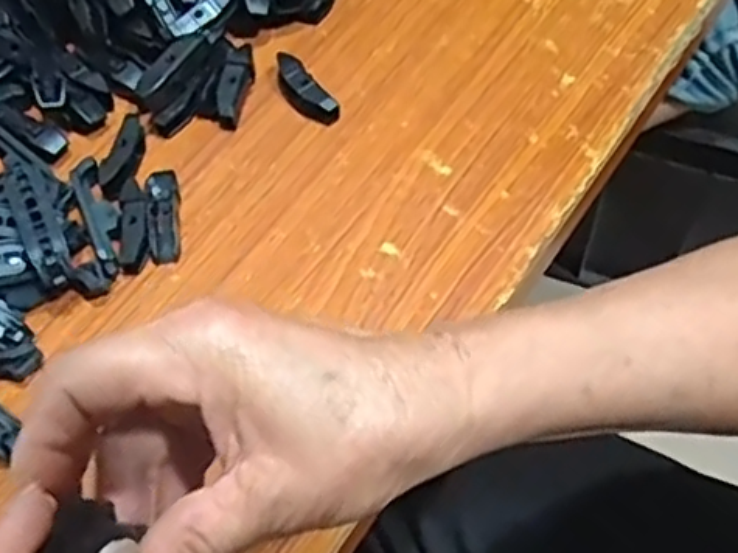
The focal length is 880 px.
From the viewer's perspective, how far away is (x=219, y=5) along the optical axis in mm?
501

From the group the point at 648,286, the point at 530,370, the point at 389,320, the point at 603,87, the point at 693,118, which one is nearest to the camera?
the point at 530,370

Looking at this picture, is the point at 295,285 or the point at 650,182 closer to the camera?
the point at 295,285

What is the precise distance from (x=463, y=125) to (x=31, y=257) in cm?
23.3

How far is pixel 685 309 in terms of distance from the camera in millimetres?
296

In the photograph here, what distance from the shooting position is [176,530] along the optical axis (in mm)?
243

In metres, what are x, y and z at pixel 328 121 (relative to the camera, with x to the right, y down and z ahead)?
(-0.022, -0.085, 0.481)

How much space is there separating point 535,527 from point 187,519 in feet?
0.906

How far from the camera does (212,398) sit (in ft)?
0.799

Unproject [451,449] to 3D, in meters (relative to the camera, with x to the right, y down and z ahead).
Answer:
(0.025, 0.052, 0.264)

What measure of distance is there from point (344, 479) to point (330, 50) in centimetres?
32.5

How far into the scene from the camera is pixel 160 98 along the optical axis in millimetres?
483

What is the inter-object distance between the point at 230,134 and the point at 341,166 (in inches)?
2.63

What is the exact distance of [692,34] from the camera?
1.638ft

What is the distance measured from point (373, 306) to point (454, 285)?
0.040m

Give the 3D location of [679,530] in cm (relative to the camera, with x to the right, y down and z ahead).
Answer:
(15.9, 13.0, 45.8)

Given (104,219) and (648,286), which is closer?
(648,286)

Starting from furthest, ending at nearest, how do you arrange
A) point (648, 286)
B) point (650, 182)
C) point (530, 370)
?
1. point (650, 182)
2. point (648, 286)
3. point (530, 370)

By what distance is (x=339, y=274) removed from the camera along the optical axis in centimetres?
43.3

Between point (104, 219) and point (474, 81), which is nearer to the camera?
point (104, 219)

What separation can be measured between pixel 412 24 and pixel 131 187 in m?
0.193

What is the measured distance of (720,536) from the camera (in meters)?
0.451

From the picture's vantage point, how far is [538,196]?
0.450m
